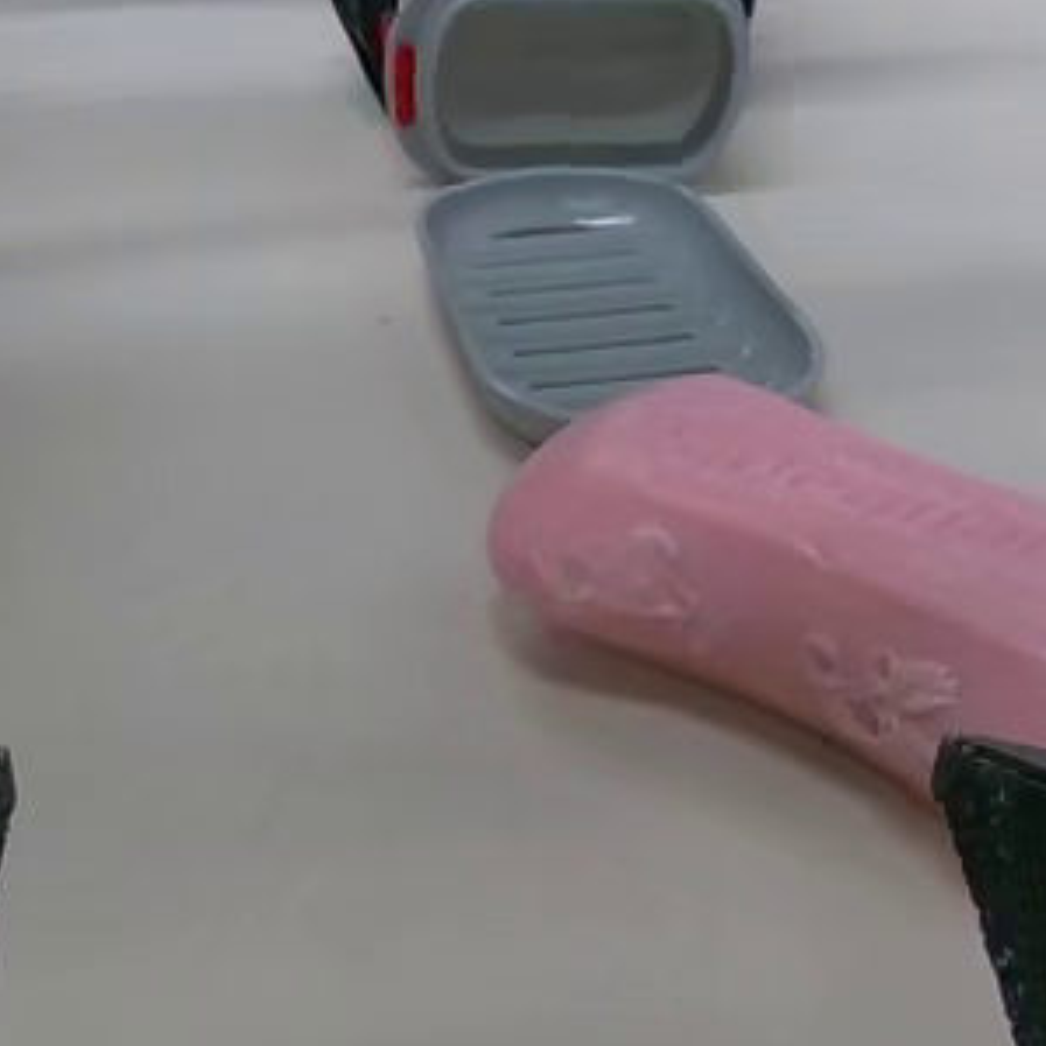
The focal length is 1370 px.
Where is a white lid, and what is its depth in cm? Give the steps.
Location: (568, 33)
Edge pixels: (389, 46), (746, 41)
Apparent size = sqrt((746 - 389)^2 + (46 - 41)^2) = 357 px
Actual size ≈ 7.4 cm
Depth = focal length * actual size / apparent size = 1370 * 7.4 / 357 = 28.4 cm
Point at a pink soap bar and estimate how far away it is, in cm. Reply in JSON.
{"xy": [893, 599], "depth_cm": 14.6}
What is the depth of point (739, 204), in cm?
28.3
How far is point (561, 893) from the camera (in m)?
0.14
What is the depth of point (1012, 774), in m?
0.09
